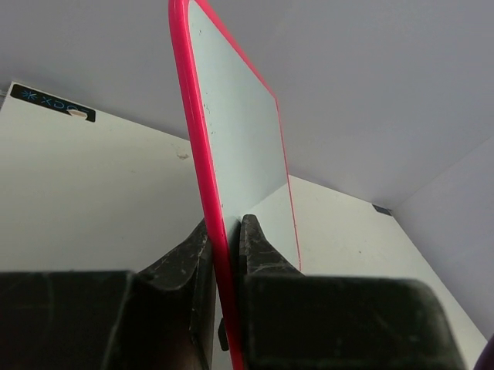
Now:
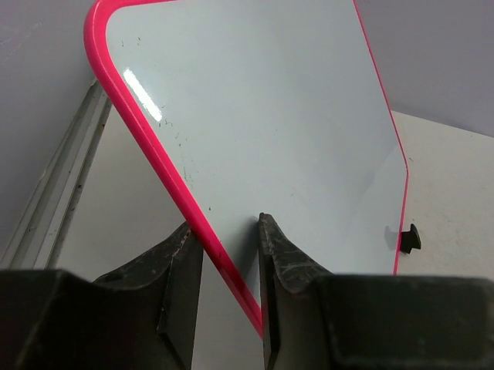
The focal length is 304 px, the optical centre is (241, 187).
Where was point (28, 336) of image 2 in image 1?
on the gripper
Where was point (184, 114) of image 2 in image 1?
hidden
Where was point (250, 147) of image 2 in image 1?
hidden
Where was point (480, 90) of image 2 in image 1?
[346, 162]
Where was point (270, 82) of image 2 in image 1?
hidden
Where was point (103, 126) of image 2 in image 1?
out of view
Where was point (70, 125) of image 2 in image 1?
out of view
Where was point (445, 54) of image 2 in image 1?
[325, 133]
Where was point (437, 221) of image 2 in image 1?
hidden
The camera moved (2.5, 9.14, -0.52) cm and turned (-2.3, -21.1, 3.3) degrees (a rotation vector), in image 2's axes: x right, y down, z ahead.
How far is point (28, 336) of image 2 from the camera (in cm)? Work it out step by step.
In image 1: it moves with the camera, so can't triangulate
Estimated depth ≈ 3.1 cm
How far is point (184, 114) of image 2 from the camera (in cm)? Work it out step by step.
In image 1: hidden, so can't triangulate
Estimated depth ≈ 12.8 cm
